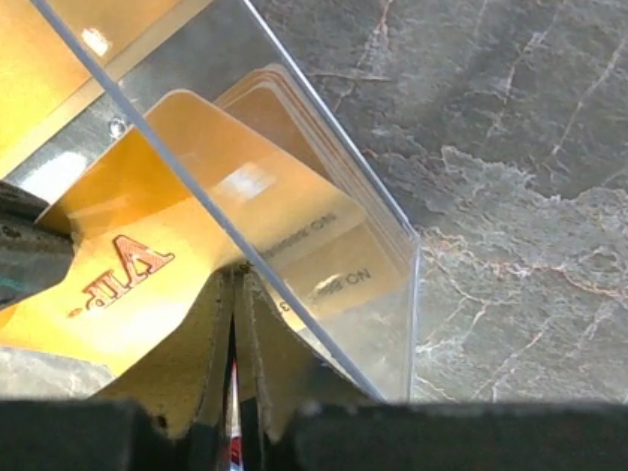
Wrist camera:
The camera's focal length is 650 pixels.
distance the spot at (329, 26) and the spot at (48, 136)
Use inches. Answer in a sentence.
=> The distance from the spot at (329, 26) to the spot at (48, 136) is 3.1 in.
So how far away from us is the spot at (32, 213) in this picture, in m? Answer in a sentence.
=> In camera coordinates, the spot at (32, 213) has a depth of 0.113 m.
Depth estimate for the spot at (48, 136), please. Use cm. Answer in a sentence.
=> The camera sees the spot at (48, 136) at a depth of 16.0 cm.
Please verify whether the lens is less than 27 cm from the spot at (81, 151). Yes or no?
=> Yes
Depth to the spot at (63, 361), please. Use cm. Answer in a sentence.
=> Seen from the camera, the spot at (63, 361) lies at a depth of 20.8 cm.
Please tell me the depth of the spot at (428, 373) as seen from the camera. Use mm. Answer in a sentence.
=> From where the picture was taken, the spot at (428, 373) is about 181 mm away.
